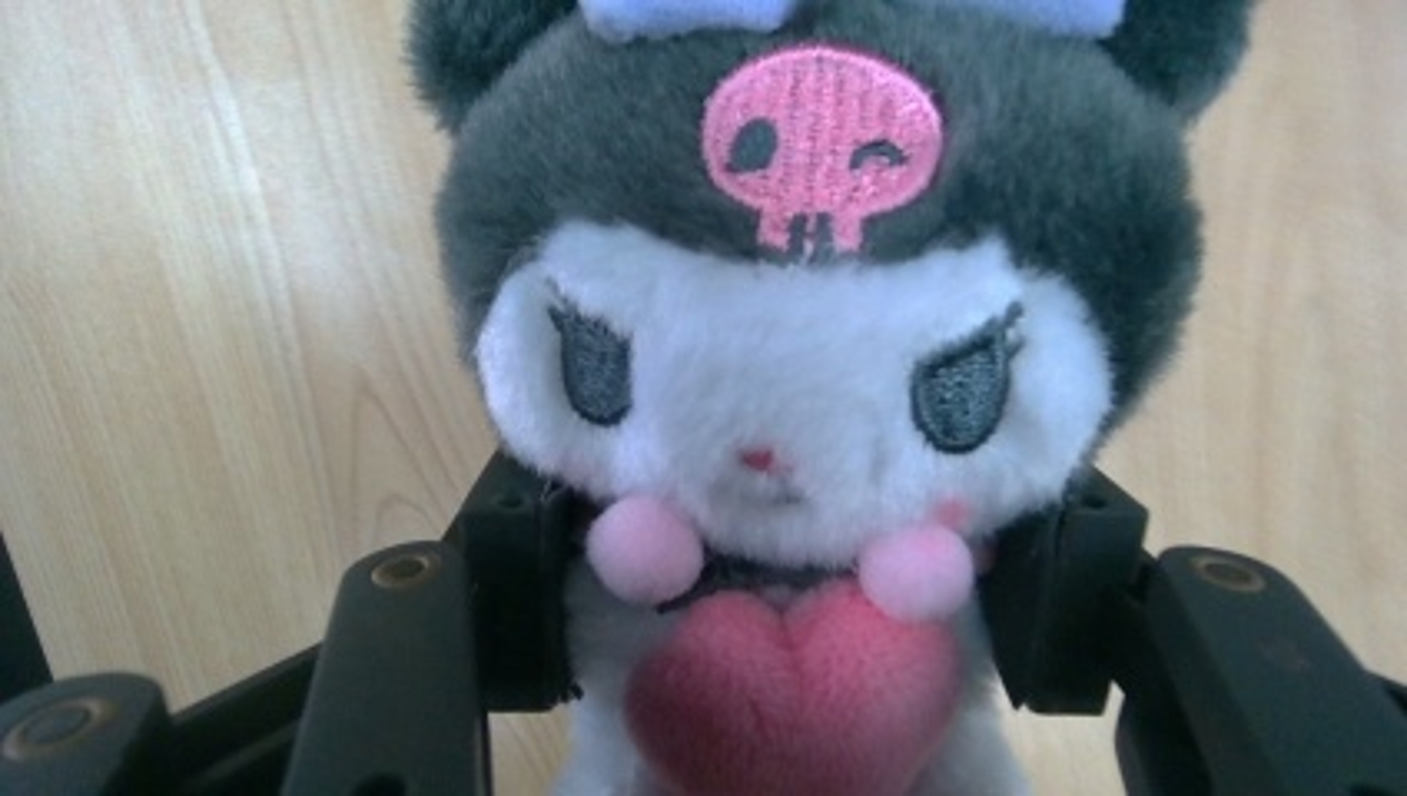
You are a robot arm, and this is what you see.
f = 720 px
Ignore everything else; how wide is the pink skull emblem at (824, 124)?
(A) 0.016 m
(B) 0.030 m
(C) 0.057 m
A

Find the depth of the plush toy at (817, 213).
(A) 0.303 m
(B) 0.063 m
(C) 0.138 m
(D) 0.664 m
B

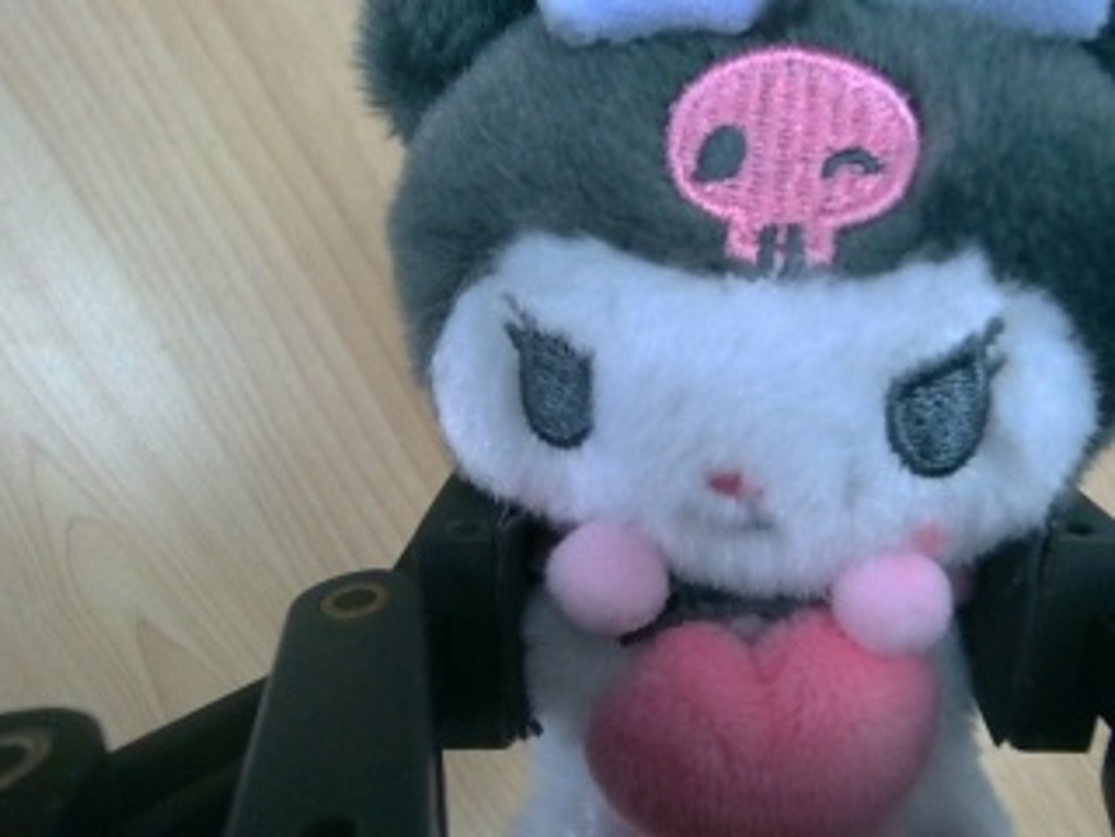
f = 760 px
Find the depth of the plush toy at (789, 228).
(A) 0.034 m
(B) 0.063 m
B

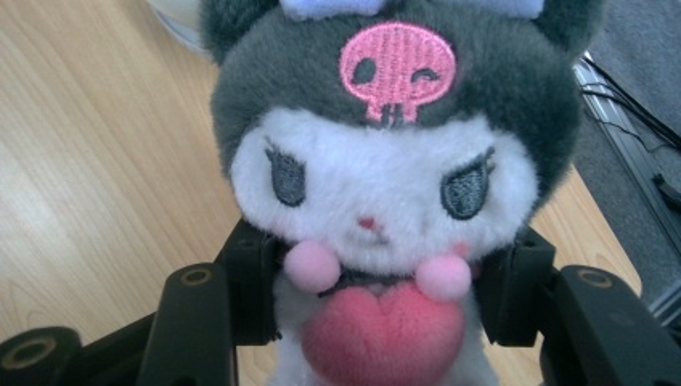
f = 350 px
Find the depth of the plush toy at (395, 105).
(A) 0.117 m
(B) 0.064 m
B

